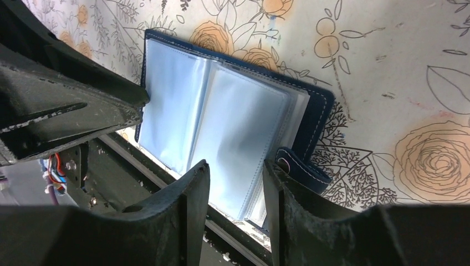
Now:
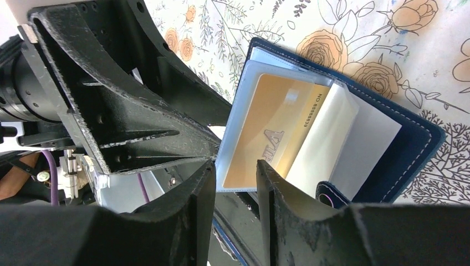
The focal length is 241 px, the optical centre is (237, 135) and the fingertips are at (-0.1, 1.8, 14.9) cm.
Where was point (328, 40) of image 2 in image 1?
[215, 31]
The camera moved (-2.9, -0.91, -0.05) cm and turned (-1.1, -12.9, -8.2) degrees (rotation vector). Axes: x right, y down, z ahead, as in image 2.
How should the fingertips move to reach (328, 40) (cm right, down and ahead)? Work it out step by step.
Match in image 1: (215, 31)
Lens distortion: small
With the camera's turn undone = (215, 31) rotated by (1.1, 12.9, 8.2) degrees = (285, 26)
Parallax in x = 285 - 328 = -43 px
Pixels from centre = 285 - 237 = 48 px
Depth = (focal length * move right - pixels from centre * move ahead) / parallax = (241 * (-2.9) - 48 * (-0.05)) / (-43) = (-698.9 - (-2.4)) / (-43) = -696.5 / (-43) = 16.2 cm
Right of the camera = (x - centre x) * depth / focal length = (328 - 237) * 16.2 / 241 = 6.1 cm
Down from the camera = (y - centre y) * depth / focal length = (40 - 135) * 16.2 / 241 = -6.4 cm
From the fingertips = (right, down, depth) - fingertips = (6.1, -6.4, 16.2) - (-0.1, 1.8, 14.9) = (6.2, -8.2, 1.3) cm
If I closed now, would that point be between the fingertips? no
